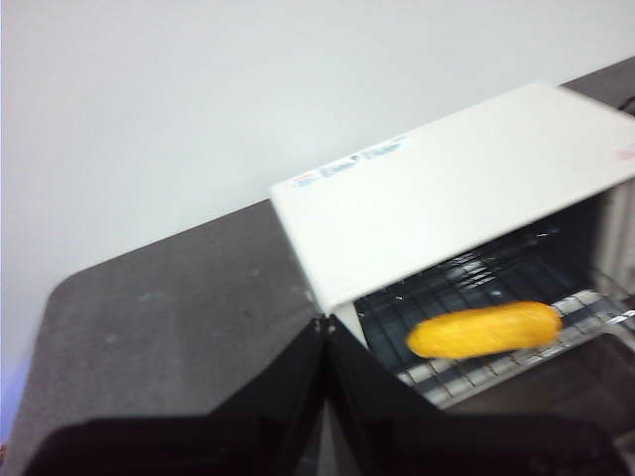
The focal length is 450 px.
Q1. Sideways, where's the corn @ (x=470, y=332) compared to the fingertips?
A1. right 130mm

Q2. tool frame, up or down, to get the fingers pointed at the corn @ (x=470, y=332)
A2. down

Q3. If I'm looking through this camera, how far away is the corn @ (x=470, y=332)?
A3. 406mm

